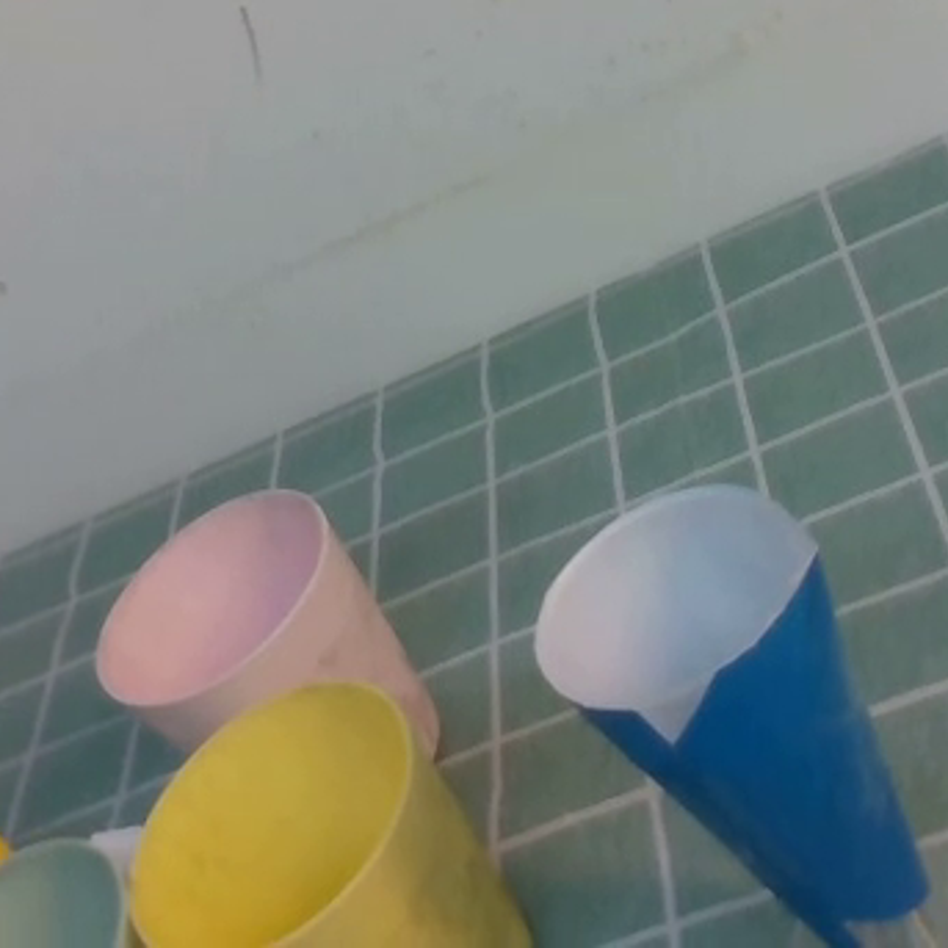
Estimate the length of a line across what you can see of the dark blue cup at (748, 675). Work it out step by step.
Real size ≈ 8.6 cm
Endpoints: (598, 533), (910, 827)
Size in the image = √((910 - 598)² + (827 - 533)²) = 429 px
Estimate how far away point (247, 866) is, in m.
0.395
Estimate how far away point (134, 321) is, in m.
0.605
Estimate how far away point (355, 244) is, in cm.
58.6
